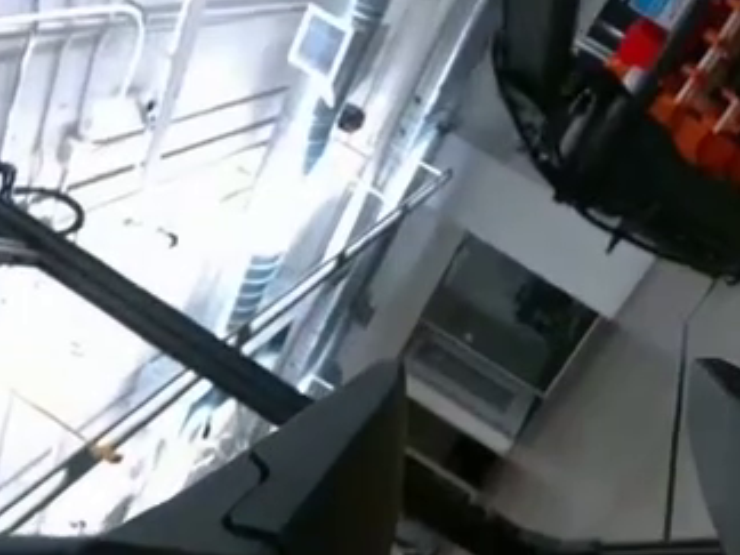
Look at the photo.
[INFO] depth at the point at (405, 35): 4.85 meters.
[INFO] the point at (581, 188)-the point at (366, 122) closer to camera: The point at (581, 188).
[INFO] depth to the point at (307, 350): 5.53 meters.
[INFO] depth to the point at (460, 231): 5.50 meters.
